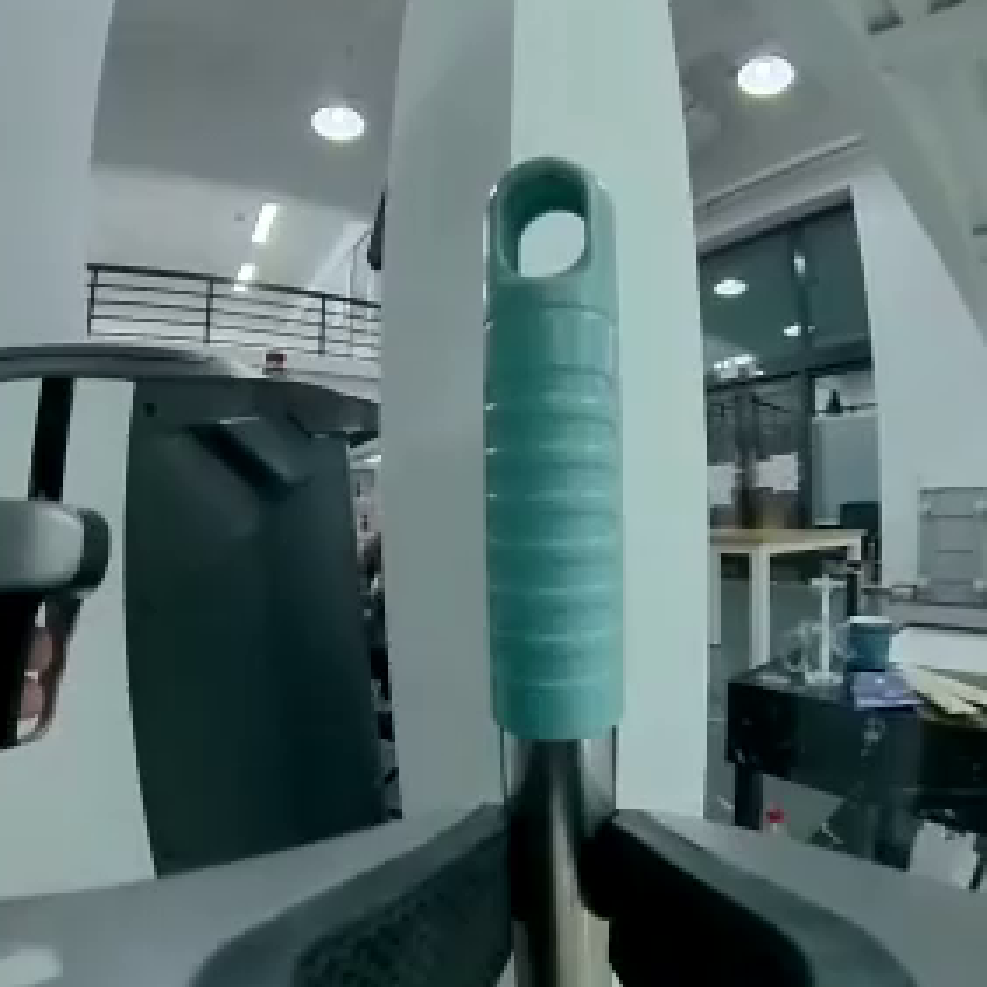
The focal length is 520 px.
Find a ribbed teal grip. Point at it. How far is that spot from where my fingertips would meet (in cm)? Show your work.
Where the fingertips would meet: pixel (535, 789), depth: about 10.7 cm
Ribbed teal grip: pixel (547, 379), depth: about 9.7 cm
Forward = object depth - fingertip depth = 9.7 - 10.7 = -1.0 cm
Right of the fingertips: about 0.3 cm
Down from the fingertips: about -8.4 cm
Distance = sqrt(forward^2 + right^2 + down^2) = sqrt((-1.0)^2 + 0.3^2 + (-8.4)^2) = 8.5 cm
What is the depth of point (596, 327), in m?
0.099
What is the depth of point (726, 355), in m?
6.610
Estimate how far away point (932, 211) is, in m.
2.092
